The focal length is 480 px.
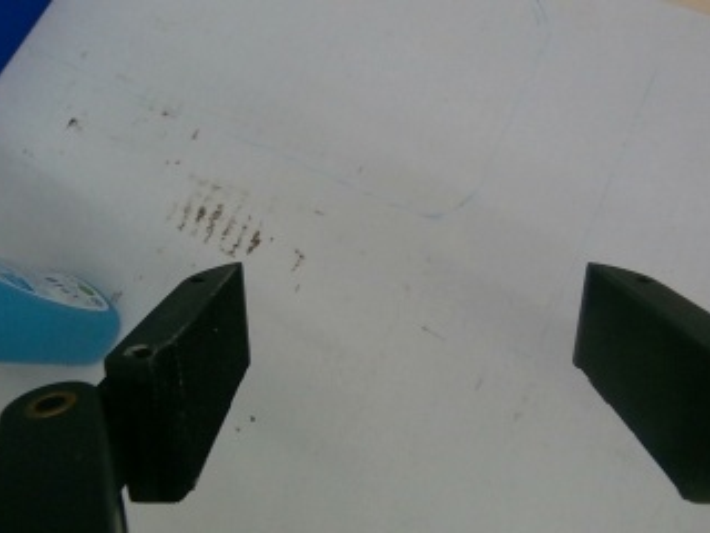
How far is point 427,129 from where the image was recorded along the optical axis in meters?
0.32

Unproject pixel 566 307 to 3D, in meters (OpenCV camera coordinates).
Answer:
(0.124, 0.024, 0.279)

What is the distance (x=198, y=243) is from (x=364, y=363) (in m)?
0.14

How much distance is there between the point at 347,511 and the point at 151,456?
0.24 meters

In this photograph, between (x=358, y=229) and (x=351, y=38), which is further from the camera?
(x=351, y=38)

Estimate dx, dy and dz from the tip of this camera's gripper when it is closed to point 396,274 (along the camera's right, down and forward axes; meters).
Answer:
(0.014, -0.002, 0.189)

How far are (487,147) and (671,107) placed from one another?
115 millimetres

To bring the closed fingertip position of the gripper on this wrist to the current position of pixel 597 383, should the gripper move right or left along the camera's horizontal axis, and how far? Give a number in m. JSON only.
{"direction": "right", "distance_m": 0.039}

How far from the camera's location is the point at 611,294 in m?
0.09

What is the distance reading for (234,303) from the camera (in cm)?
9.6

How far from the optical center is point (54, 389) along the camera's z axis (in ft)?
0.22

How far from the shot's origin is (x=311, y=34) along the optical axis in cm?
34.9

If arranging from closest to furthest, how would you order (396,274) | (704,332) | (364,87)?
(704,332), (396,274), (364,87)

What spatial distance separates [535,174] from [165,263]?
250 mm

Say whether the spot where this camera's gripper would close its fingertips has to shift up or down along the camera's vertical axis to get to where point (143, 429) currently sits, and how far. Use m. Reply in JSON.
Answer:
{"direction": "down", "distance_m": 0.017}

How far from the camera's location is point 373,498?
27.6cm

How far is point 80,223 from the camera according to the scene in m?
0.35

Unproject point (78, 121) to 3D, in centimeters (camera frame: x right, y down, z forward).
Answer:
(-20.9, -11.0, 36.9)

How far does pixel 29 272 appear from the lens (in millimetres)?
285

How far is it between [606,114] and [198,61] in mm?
288

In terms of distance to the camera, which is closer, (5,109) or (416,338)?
(416,338)

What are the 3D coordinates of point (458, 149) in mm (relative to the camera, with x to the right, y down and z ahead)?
(67, -76, 311)

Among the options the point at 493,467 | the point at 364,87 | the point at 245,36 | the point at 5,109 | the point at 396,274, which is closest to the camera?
the point at 493,467

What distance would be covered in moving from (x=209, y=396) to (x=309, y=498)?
0.757 ft

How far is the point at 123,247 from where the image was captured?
0.34m

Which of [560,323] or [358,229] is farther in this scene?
[358,229]

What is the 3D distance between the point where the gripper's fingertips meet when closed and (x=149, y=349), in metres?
0.06
